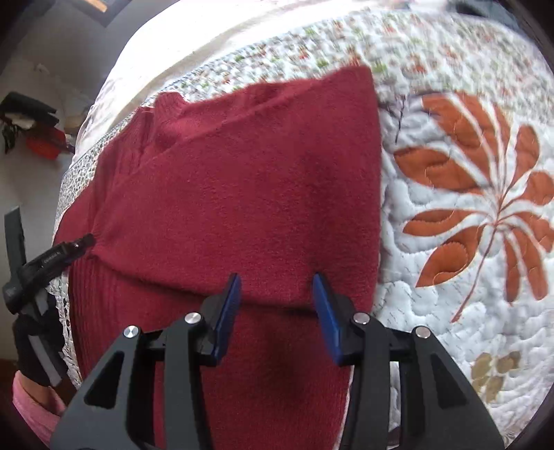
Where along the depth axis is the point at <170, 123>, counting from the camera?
Looks like 0.204 m.
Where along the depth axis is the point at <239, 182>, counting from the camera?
Looks like 0.151 m.
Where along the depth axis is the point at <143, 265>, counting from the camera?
Looks like 0.170 m.
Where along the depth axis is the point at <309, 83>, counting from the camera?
Looks like 0.143 m.
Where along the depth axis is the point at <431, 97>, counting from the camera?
Looks like 0.096 m.
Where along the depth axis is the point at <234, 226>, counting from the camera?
Looks like 0.145 m.
